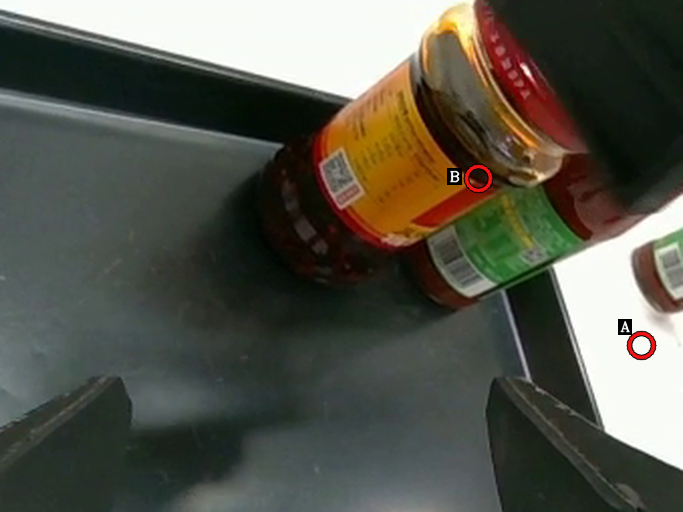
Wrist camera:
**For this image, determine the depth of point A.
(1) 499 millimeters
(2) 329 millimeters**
(1)

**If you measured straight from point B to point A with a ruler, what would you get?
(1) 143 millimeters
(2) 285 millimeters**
(2)

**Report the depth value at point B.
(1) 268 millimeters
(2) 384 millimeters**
(1)

